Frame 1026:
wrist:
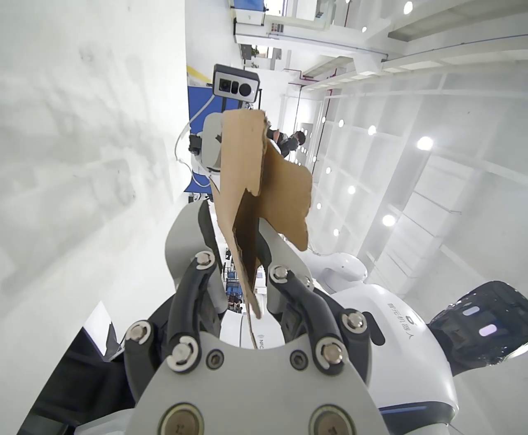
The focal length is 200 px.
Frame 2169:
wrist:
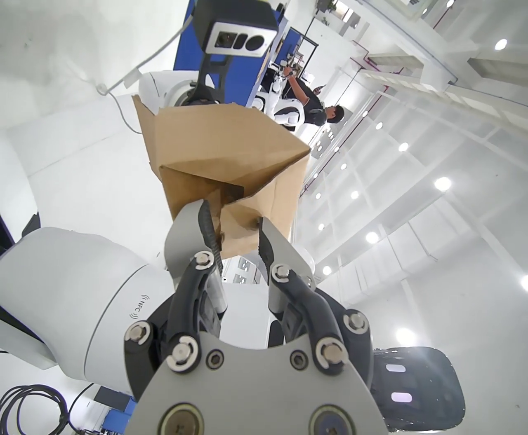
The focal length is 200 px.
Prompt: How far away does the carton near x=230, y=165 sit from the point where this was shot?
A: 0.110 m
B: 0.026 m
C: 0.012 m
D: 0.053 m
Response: A

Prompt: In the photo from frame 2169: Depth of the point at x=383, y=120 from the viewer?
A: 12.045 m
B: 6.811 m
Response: B

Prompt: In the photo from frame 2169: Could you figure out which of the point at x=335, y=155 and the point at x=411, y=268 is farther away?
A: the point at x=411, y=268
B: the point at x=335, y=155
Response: B

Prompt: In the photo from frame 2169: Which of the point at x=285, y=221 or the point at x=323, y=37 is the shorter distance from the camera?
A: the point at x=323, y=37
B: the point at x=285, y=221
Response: B

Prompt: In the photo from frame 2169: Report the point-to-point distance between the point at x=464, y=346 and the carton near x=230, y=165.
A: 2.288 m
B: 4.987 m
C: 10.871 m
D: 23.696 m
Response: B

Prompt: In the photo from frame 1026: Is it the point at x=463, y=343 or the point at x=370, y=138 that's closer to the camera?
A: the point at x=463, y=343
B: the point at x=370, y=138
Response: A

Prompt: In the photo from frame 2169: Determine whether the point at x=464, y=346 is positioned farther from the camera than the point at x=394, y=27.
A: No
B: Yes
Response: A

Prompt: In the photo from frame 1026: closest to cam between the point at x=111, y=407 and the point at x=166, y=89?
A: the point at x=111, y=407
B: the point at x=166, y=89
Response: B

